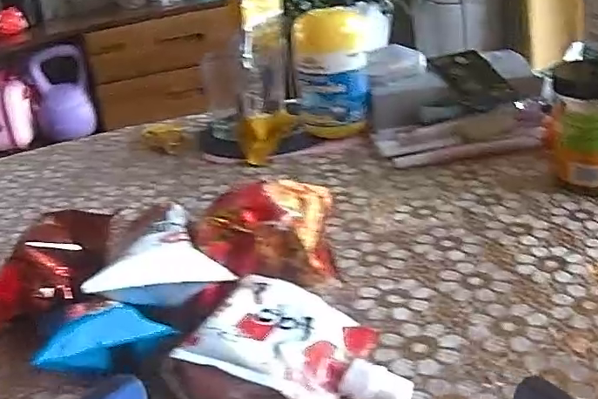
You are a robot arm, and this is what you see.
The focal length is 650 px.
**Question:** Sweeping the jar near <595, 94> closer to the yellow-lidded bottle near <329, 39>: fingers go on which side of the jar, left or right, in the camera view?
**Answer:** Right.

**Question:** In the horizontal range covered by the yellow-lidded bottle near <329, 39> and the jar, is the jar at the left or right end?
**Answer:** Right.

